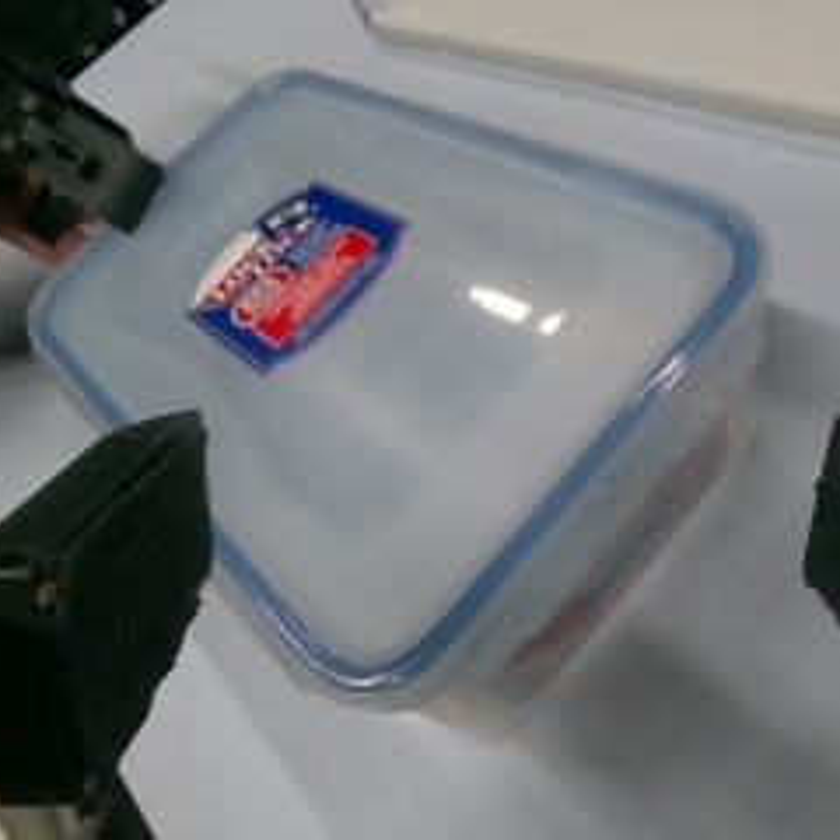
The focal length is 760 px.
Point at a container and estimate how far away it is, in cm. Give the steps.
Pixel: (442, 309)
Edge pixels: (214, 580), (573, 155)
Span in pixels = √((573 - 214)² + (580 - 155)²) = 556 px
Physical span ≈ 12.3 cm
Distance = focal length × physical span / span in pixels = 760 × 12.3 / 556 = 16.8 cm
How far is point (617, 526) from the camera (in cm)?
15.4
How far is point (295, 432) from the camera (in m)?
0.165
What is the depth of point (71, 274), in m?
0.239
